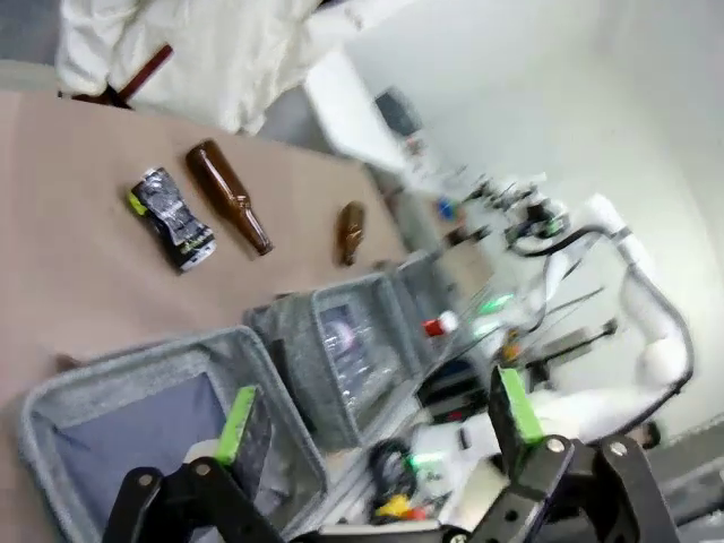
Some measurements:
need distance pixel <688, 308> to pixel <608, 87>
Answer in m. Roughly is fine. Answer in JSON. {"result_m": 2.2}
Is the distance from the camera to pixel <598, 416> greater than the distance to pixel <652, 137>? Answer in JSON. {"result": false}
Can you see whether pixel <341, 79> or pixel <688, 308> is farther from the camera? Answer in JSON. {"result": "pixel <688, 308>"}
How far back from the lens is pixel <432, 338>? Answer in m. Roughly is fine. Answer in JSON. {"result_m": 1.0}
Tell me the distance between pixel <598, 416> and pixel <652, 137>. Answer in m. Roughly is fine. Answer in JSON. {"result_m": 3.5}
